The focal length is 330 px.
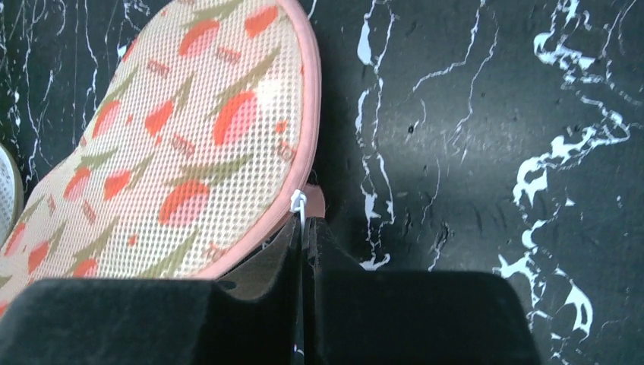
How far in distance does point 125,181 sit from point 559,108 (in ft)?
0.81

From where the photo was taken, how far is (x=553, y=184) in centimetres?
17.9

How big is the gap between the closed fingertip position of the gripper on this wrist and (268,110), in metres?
0.06

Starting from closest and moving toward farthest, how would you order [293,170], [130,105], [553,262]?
[293,170] < [553,262] < [130,105]

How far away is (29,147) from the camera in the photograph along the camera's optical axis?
0.957 ft

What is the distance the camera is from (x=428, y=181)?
7.76 inches

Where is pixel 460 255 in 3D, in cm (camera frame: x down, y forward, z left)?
(4.1, 19.4, -8.2)

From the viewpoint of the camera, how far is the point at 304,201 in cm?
14.4

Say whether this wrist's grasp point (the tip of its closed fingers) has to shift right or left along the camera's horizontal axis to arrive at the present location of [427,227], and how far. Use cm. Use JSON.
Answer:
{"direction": "right", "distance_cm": 7.2}

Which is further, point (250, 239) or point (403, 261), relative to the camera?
point (403, 261)

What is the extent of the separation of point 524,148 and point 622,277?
0.08m

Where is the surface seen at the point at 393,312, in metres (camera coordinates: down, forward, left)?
(0.012, 0.032, -0.007)

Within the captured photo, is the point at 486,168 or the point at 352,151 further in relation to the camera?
the point at 352,151

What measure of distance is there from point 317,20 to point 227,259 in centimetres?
15.9

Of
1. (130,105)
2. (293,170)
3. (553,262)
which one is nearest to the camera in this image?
(293,170)

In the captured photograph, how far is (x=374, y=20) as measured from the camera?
0.20m

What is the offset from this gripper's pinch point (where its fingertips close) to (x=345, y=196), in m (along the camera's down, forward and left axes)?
(-0.010, 0.063, -0.023)

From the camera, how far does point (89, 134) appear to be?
22.1 cm

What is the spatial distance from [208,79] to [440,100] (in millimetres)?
134

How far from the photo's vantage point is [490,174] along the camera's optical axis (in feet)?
0.61

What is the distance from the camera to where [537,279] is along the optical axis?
0.600 ft

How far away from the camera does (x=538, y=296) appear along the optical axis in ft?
0.60

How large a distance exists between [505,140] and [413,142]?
5.0 centimetres

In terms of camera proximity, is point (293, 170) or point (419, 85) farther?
point (419, 85)

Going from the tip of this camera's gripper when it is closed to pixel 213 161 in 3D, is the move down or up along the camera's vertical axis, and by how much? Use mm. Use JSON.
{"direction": "up", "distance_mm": 30}

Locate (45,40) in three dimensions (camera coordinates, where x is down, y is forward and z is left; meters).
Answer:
(-0.125, 0.281, 0.239)

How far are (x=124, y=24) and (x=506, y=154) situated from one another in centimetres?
29.1
